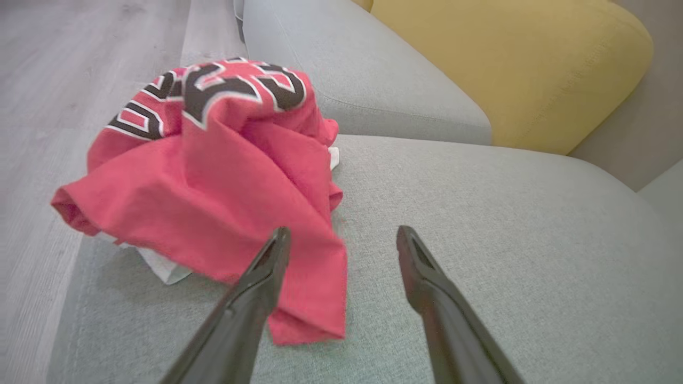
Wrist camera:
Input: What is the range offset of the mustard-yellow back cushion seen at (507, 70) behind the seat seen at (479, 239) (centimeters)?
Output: 42 centimeters
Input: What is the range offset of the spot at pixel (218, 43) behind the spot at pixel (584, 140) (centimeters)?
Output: 69 centimeters
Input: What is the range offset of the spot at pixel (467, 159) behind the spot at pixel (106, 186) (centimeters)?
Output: 31 centimeters
